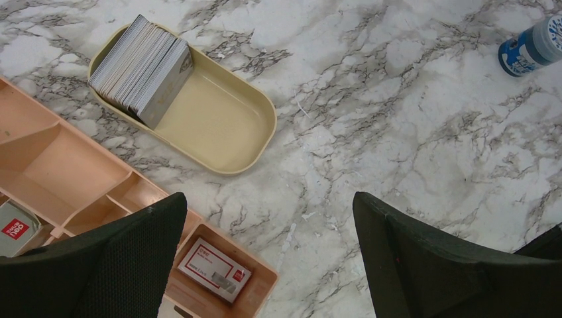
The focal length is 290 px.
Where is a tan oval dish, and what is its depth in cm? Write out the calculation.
Position in the image: (217, 125)
Edges: (163, 140), (214, 62)
Size in the image = √((214 − 163)² + (140 − 62)²) = 93 px
Physical size ≈ 10.4 cm
Distance from the camera = focal length × physical size / size in the image = 290 × 10.4 / 93 = 32.4 cm
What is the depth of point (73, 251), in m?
0.07
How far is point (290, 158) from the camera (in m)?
0.35
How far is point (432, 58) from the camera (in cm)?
43.2
